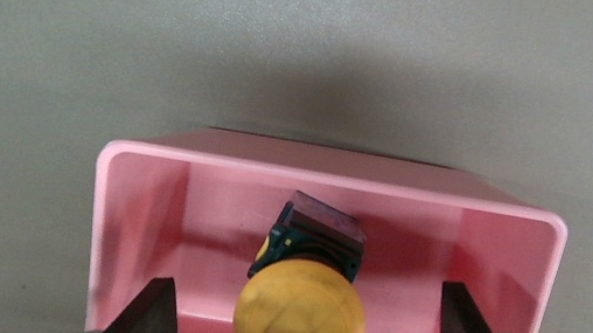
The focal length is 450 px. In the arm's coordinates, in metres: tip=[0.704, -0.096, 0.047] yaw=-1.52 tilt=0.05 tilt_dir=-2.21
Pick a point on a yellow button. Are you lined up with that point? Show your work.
Yellow button: pixel (298, 320)
Spot straight below the gripper: (312, 292)
Offset right in the image ≈ -0.004 m
Offset up in the image ≈ 0.009 m, after correcting for the viewing angle (in raw pixels, the point is below the landing spot)
Image right, in the arm's axes = (cos(yaw), sin(yaw)) = (cos(-1.52), sin(-1.52)) = (0.051, -0.999)
Image up, in the arm's axes = (-sin(yaw), cos(yaw)) = (0.999, 0.051)
Move = offset right × image right + offset up × image up = -0.004 × (0.051, -0.999) + 0.009 × (0.999, 0.051) = (0.009, 0.004) m
Goal = tip + move = (0.704, -0.096) + (0.009, 0.004) = (0.713, -0.092) m
Distance to move = √(0.009² + 0.004²) = 0.010 m
Lined up (within 0.02 m)? 0.010 < 0.02, so yes
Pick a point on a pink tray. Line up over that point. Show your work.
Pink tray: pixel (329, 168)
Spot straight below the gripper: (312, 292)
Offset right in the image ≈ 0.006 m
Offset up in the image ≈ 0.048 m
Image right, in the arm's axes = (cos(yaw), sin(yaw)) = (cos(-1.52), sin(-1.52)) = (0.051, -0.999)
Image up, in the arm's axes = (-sin(yaw), cos(yaw)) = (0.999, 0.051)
Move = offset right × image right + offset up × image up = 0.006 × (0.051, -0.999) + 0.048 × (0.999, 0.051) = (0.048, -0.004) m
Goal = tip + move = (0.704, -0.096) + (0.048, -0.004) = (0.752, -0.100) m
Distance to move = √(0.048² + (-0.004)²) = 0.048 m
Lined up already (within 0.02 m)? 0.048 ≥ 0.02, so no
